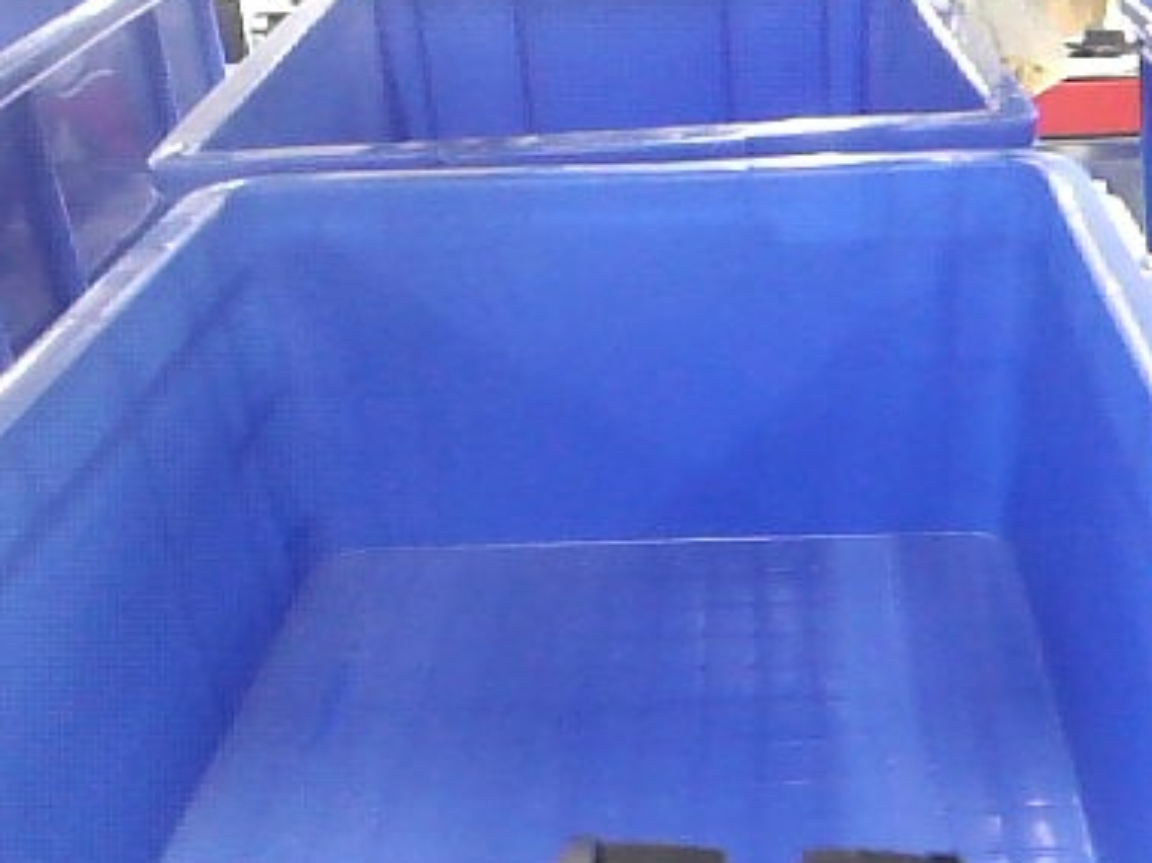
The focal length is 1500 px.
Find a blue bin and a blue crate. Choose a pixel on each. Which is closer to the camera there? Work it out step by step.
Blue bin: at (420, 62), depth ≈ 100.9 cm
Blue crate: at (433, 527), depth ≈ 61.9 cm
Comparison: 61.9 < 100.9
Closer: blue crate
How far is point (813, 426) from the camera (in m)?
0.597
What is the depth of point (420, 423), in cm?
59.7
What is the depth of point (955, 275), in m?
0.565
